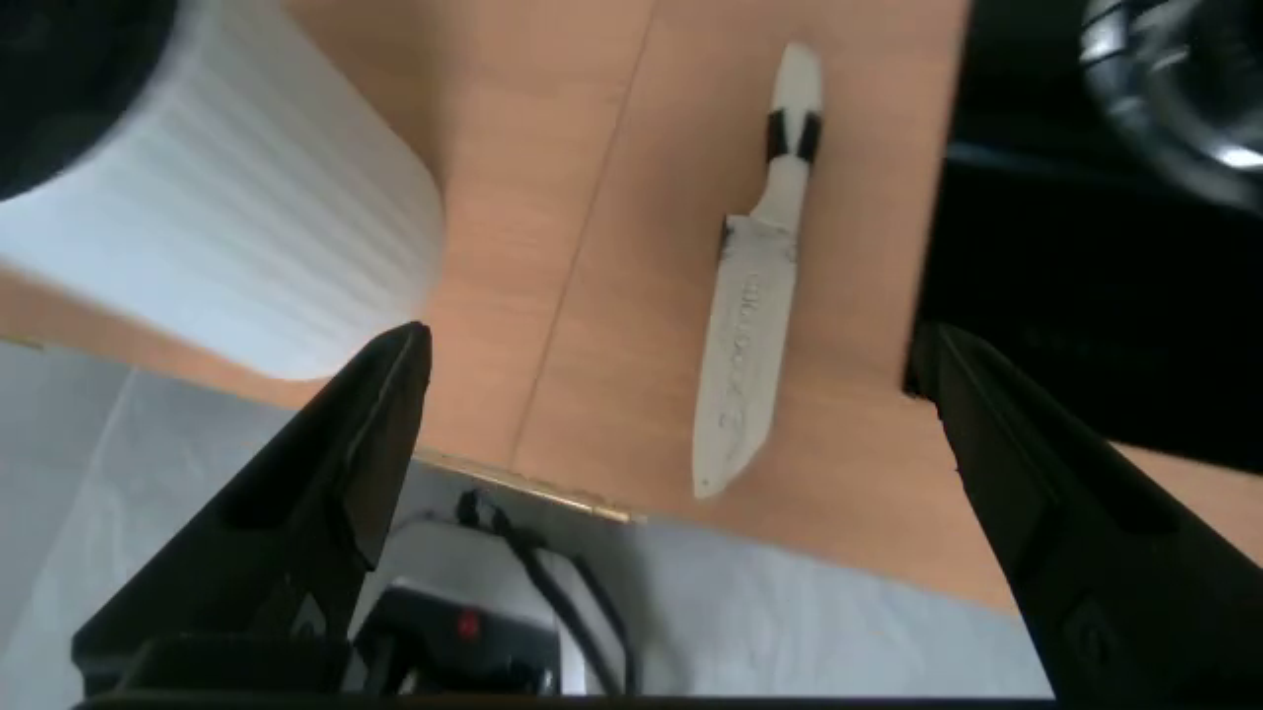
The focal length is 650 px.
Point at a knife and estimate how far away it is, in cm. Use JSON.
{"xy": [756, 326], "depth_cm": 36.7}
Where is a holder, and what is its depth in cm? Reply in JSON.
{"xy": [237, 217], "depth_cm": 24.9}
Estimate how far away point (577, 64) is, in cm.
43.7
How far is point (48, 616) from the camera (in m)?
1.328
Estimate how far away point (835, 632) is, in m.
1.033
